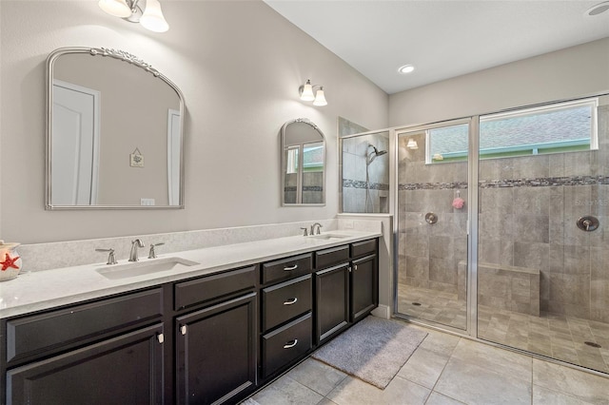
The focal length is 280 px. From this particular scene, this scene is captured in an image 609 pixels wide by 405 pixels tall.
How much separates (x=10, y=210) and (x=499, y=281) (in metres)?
3.86

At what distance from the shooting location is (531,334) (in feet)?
8.23

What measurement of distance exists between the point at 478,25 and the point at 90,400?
3.84 meters

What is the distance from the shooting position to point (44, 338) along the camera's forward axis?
96cm

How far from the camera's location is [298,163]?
9.16 ft

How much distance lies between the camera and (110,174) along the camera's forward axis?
1575 millimetres

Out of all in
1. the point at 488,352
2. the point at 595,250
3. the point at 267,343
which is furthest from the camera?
the point at 595,250

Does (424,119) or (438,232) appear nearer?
(438,232)

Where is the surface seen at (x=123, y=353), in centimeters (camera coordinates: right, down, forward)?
(-73, 61, 113)

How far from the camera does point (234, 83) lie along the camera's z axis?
87.1 inches

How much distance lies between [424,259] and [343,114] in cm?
195

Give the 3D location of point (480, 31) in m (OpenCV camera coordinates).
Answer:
(1.74, -1.70, 2.79)

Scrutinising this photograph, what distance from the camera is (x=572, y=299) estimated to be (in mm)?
2850

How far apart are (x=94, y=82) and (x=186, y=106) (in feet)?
1.67

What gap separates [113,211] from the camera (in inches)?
62.6

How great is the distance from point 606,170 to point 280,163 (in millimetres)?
3018

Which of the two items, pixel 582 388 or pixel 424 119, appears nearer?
pixel 582 388

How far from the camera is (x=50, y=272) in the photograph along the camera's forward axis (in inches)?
52.1

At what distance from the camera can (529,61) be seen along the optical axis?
10.7 feet

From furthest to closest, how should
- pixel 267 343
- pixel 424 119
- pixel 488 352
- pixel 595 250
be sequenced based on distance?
pixel 424 119, pixel 595 250, pixel 488 352, pixel 267 343

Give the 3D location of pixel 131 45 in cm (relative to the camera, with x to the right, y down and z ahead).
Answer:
(-102, -93, 166)

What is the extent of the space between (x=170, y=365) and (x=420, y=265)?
274 centimetres

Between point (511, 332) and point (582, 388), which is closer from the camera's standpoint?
point (582, 388)
